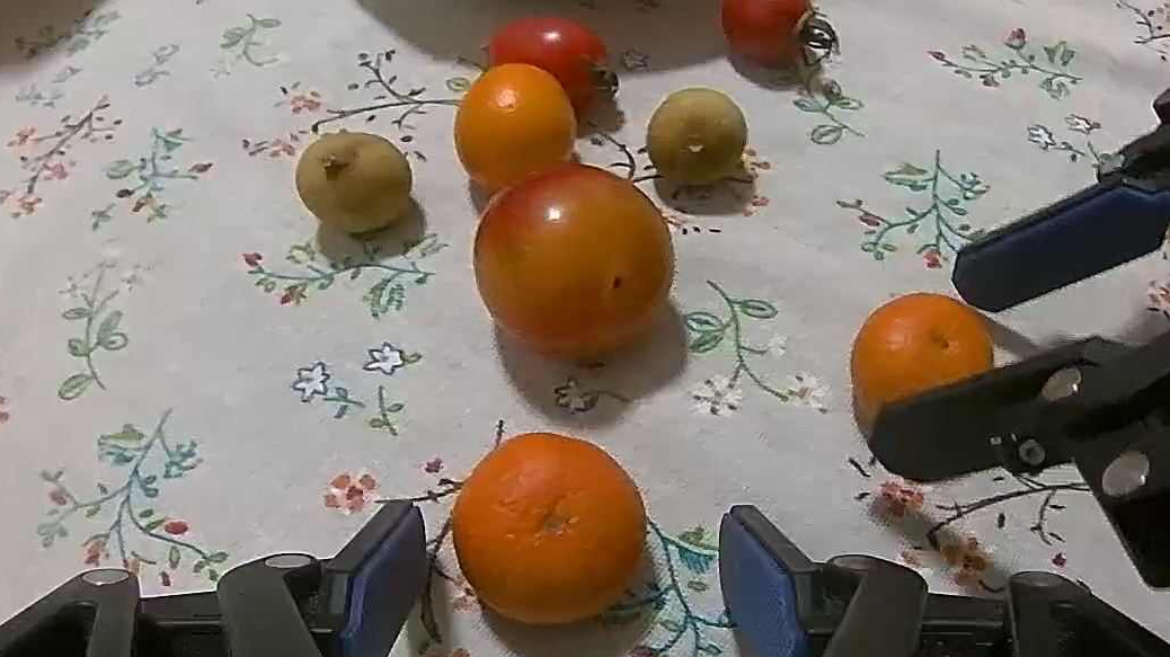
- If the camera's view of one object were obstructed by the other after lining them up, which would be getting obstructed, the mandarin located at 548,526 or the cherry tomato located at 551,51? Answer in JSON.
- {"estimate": "the cherry tomato"}
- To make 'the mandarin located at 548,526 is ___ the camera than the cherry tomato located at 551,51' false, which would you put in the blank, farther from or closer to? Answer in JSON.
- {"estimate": "farther from"}
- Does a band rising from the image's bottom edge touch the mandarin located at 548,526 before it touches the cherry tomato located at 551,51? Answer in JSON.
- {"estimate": "yes"}
